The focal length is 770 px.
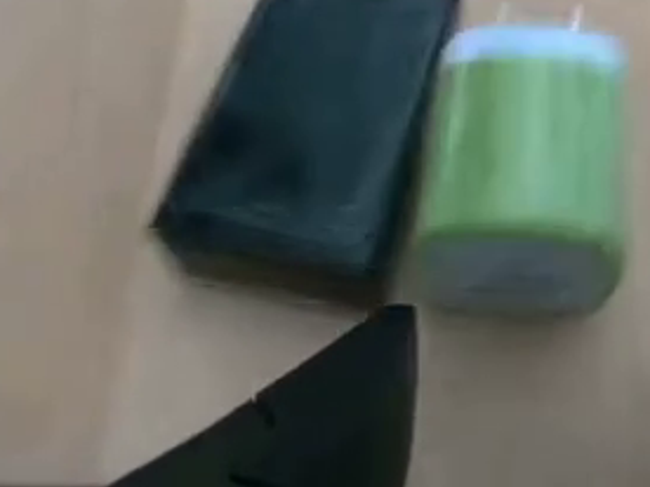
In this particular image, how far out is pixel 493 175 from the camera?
10.3cm

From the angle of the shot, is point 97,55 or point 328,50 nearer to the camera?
point 328,50

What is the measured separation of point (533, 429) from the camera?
109mm

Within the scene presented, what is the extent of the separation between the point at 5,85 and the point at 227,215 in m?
0.063

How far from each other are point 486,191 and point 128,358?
2.37 inches

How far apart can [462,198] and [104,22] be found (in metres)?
0.092

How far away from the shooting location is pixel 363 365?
0.278 ft

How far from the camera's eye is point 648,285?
0.383ft

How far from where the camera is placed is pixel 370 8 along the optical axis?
13.3cm

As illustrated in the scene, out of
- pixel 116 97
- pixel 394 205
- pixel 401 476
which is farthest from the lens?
pixel 116 97

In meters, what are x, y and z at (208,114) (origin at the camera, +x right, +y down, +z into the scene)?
(-0.018, -0.021, 0.128)

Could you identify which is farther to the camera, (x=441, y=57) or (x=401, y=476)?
(x=441, y=57)

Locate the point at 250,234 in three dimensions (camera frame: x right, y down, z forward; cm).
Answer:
(-1.0, -0.1, 11.7)

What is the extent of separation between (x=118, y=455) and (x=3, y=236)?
4.4 centimetres

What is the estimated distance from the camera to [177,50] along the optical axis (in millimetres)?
154

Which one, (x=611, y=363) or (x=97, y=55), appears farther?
(x=97, y=55)

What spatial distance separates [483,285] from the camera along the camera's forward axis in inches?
4.43

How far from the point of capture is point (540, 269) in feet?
0.347

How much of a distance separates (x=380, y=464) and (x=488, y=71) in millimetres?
59

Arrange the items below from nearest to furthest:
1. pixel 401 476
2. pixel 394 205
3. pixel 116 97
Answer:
1. pixel 401 476
2. pixel 394 205
3. pixel 116 97

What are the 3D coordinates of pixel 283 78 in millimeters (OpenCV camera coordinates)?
(-6, -27, 129)

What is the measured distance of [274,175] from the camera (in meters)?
0.120

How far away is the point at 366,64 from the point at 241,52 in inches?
0.85
